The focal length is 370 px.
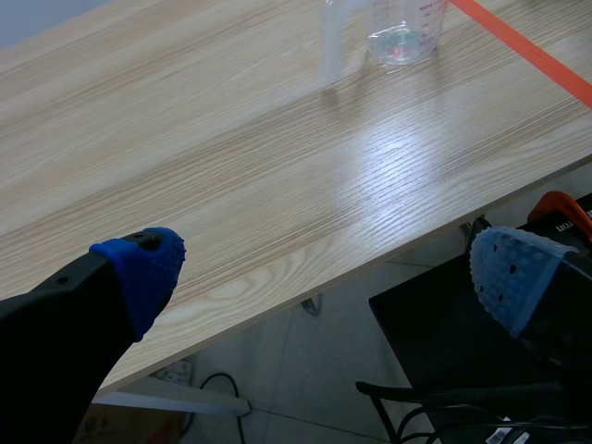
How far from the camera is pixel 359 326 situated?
0.976 metres

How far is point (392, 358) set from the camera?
922 mm

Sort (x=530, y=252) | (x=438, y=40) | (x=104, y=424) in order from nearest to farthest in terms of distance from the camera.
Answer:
(x=530, y=252), (x=438, y=40), (x=104, y=424)

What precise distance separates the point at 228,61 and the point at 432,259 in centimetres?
79.1

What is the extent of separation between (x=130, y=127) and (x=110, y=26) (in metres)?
0.240

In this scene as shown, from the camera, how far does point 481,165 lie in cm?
31.0

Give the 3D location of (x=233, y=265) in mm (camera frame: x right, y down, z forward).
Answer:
(-56, 31, 313)

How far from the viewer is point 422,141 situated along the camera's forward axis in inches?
13.11

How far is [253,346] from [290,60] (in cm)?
79.9

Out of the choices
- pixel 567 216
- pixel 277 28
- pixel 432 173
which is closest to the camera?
pixel 432 173

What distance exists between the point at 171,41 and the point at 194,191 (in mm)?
269

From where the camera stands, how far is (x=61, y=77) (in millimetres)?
508

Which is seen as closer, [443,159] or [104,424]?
[443,159]

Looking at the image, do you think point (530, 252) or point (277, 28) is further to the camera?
point (277, 28)

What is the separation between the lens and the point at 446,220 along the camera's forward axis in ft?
0.961

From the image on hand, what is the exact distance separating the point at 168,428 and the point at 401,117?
0.894 meters

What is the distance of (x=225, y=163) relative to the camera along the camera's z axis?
0.370m

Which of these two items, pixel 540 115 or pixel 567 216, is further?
pixel 567 216

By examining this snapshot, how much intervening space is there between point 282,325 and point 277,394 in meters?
0.180

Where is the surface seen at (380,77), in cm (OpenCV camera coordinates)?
(8.7, -16.0, 38.1)

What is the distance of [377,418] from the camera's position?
34.23 inches

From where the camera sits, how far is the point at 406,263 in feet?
3.375

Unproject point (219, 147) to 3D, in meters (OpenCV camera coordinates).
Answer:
(-0.082, -0.086, 0.381)
